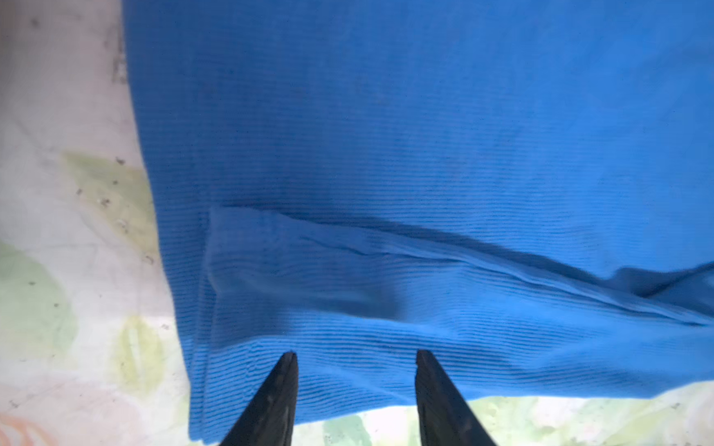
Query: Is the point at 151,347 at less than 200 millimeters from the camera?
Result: yep
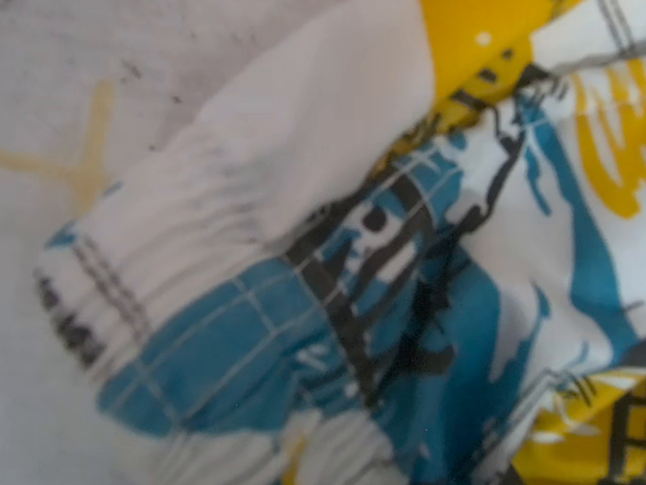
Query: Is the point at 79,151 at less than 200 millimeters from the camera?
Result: yep
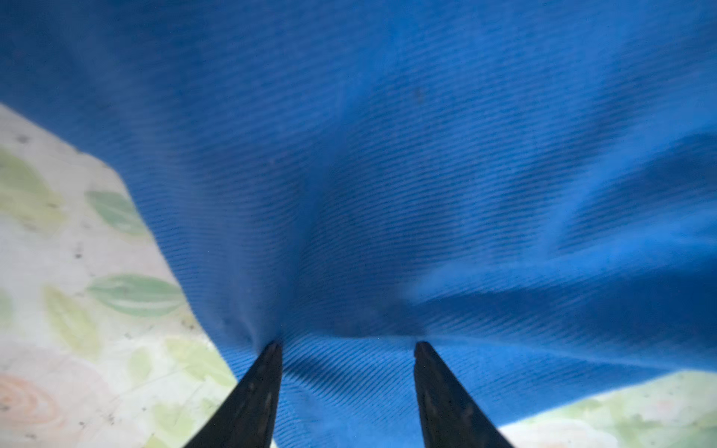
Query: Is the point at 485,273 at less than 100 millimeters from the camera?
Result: yep
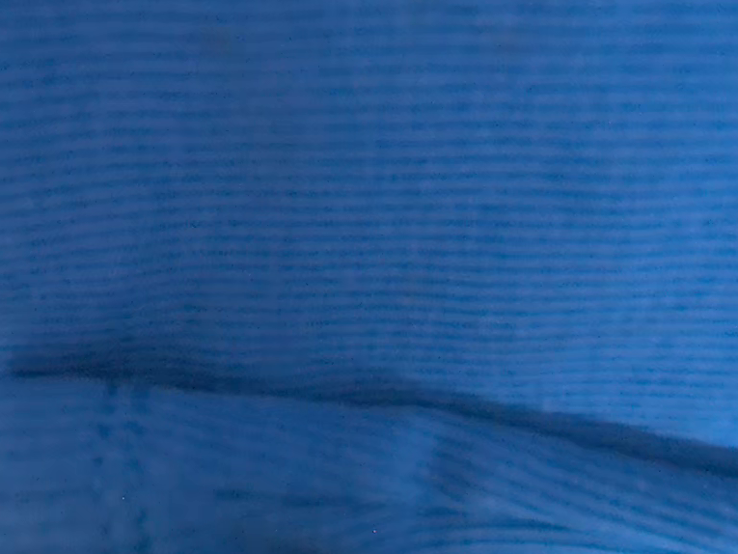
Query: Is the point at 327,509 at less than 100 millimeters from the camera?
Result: yep
